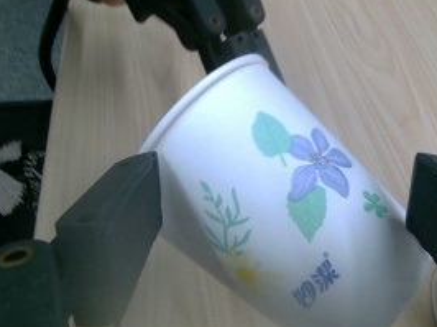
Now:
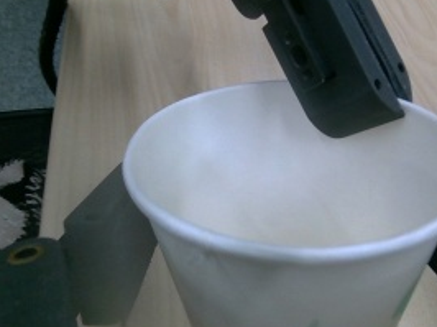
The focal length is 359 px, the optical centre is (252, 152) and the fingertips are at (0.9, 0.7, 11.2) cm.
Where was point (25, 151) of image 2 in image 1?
[21, 136]
